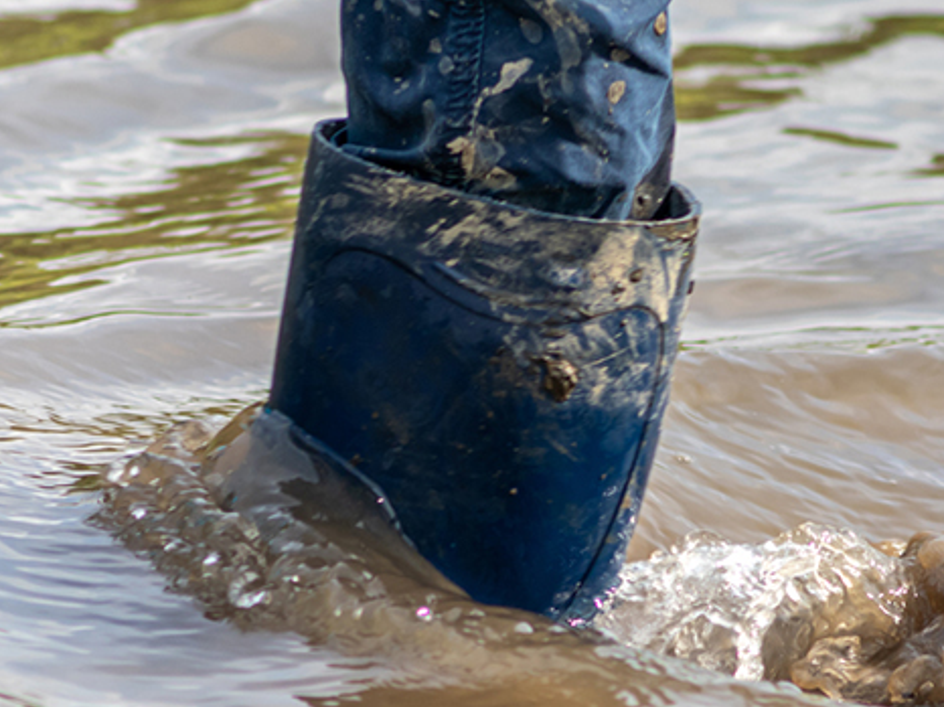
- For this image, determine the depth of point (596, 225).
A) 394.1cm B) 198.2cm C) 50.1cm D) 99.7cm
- D
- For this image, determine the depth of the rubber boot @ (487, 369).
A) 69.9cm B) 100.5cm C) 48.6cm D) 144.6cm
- B
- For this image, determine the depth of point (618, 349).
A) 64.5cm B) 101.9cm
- B
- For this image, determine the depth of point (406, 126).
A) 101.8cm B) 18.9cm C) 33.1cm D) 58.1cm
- A
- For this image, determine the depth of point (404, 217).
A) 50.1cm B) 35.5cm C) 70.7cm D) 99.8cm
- D
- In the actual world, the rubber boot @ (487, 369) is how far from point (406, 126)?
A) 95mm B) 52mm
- A
